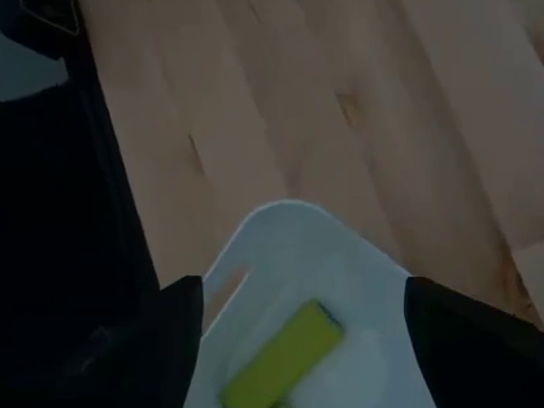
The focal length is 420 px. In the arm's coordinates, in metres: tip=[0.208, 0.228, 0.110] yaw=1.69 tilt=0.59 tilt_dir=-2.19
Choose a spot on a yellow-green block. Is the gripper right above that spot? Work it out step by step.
Yellow-green block: pixel (281, 360)
Going straight down, the gripper lands at: (375, 265)
Gap right in the image ≈ -0.056 m
Gap up in the image ≈ -0.057 m
Image right, in the arm's axes = (cos(yaw), sin(yaw)) = (cos(1.69), sin(1.69)) = (-0.119, 0.993)
Image up, in the arm's axes = (-sin(yaw), cos(yaw)) = (-0.993, -0.119)
Move = gap right × image right + gap up × image up = -0.056 × (-0.119, 0.993) + (-0.057) × (-0.993, -0.119) = (0.063, -0.049) m
Goal = tip + move = (0.208, 0.228) + (0.063, -0.049) = (0.271, 0.179) m
Length of the move = √(0.063² + (-0.049)²) = 0.080 m
Lined up (within 0.02 m)? 0.080 ≥ 0.02, so no
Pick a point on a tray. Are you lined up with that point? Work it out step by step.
Tray: pixel (277, 237)
Going straight down, the gripper lands at: (375, 265)
Gap right in the image ≈ -0.037 m
Gap up in the image ≈ 0.012 m
Image right, in the arm's axes = (cos(yaw), sin(yaw)) = (cos(1.69), sin(1.69)) = (-0.119, 0.993)
Image up, in the arm's axes = (-sin(yaw), cos(yaw)) = (-0.993, -0.119)
Move = gap right × image right + gap up × image up = -0.037 × (-0.119, 0.993) + 0.012 × (-0.993, -0.119) = (-0.008, -0.038) m
Goal = tip + move = (0.208, 0.228) + (-0.008, -0.038) = (0.200, 0.190) m
Length of the move = √((-0.008)² + (-0.038)²) = 0.039 m
Lined up (within 0.02 m)? 0.039 ≥ 0.02, so no
